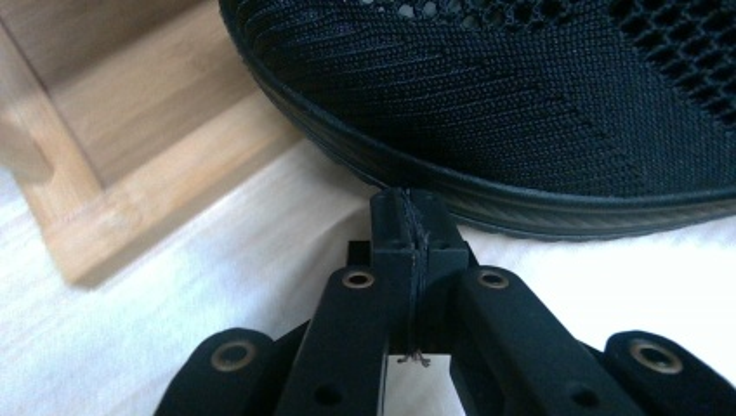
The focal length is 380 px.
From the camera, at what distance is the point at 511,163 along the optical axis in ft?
0.295

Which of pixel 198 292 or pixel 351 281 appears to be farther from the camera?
pixel 198 292

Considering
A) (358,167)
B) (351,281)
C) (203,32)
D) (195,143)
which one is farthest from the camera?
(203,32)

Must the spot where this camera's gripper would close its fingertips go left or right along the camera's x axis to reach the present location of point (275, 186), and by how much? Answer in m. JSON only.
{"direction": "left", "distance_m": 0.041}

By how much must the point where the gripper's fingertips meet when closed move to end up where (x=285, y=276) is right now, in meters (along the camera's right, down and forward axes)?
(-0.035, 0.013, 0.002)

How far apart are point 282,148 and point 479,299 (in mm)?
87

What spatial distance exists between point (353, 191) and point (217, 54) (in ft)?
0.247

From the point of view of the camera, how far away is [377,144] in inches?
3.40

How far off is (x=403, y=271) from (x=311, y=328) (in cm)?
2.4

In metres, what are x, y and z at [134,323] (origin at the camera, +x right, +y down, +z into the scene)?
(-0.070, 0.035, 0.112)

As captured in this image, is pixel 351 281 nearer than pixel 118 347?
Yes

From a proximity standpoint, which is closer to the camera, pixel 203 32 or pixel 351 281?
pixel 351 281

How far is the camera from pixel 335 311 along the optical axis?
65mm

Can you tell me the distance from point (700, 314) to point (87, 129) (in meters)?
0.203

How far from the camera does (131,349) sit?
110 mm

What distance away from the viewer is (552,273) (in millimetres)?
112

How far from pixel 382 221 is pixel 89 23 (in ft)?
0.503

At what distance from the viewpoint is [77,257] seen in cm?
11.1

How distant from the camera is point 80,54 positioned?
0.144 metres

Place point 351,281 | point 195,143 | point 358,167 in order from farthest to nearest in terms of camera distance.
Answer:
point 195,143 → point 358,167 → point 351,281

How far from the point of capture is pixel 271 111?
127mm

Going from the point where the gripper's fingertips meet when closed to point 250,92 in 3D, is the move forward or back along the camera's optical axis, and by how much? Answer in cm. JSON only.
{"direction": "forward", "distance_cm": 2.0}

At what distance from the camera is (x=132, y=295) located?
4.54 inches

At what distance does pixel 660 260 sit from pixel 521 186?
56 mm

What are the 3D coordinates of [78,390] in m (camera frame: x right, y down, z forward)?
(-0.082, 0.052, 0.106)

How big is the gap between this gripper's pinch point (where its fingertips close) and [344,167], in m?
0.029

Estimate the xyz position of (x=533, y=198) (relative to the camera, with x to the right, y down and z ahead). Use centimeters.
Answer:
(4.2, -0.3, 9.5)
